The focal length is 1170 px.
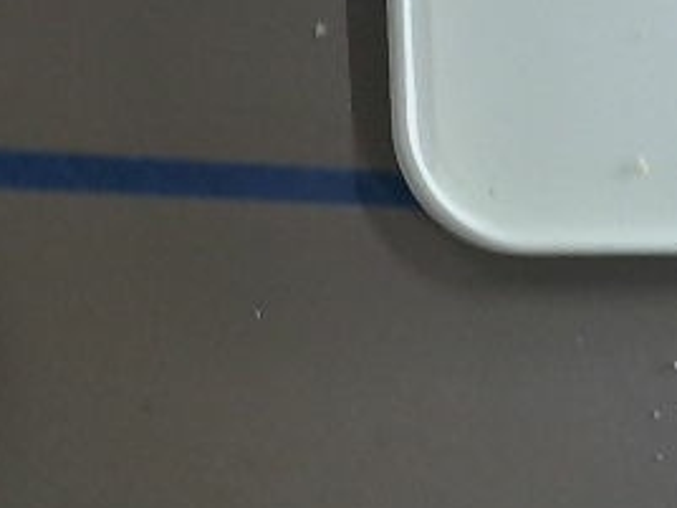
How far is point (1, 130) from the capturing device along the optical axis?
0.910 ft

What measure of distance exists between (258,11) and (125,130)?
0.047m

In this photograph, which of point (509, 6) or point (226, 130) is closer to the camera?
point (226, 130)

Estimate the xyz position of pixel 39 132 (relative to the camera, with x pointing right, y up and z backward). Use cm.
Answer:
(-7.1, 2.9, -28.0)

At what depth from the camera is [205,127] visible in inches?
11.52

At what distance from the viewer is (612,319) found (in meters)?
0.321

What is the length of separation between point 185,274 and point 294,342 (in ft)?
0.104

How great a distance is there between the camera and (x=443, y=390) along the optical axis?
0.302 m

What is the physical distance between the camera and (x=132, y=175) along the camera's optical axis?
0.285 metres

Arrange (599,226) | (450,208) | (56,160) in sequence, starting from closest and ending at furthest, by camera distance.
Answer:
1. (56,160)
2. (450,208)
3. (599,226)

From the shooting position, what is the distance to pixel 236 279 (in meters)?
0.289

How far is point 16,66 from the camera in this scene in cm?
28.1

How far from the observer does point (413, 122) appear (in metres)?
0.301

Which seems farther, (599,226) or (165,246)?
(599,226)

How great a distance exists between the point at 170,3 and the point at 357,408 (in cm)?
11.1

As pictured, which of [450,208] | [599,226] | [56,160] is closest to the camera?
[56,160]

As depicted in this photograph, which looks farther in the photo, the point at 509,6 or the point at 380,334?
the point at 509,6

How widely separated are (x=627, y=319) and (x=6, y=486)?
16.8 cm

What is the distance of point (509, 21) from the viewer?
32.2 centimetres

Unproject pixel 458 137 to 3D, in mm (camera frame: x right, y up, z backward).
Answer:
(32, 31, -312)

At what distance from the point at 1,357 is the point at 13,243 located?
0.027m

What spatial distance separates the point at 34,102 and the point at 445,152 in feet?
0.345

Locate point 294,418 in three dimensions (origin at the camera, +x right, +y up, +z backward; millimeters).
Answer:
(-11, -40, -289)
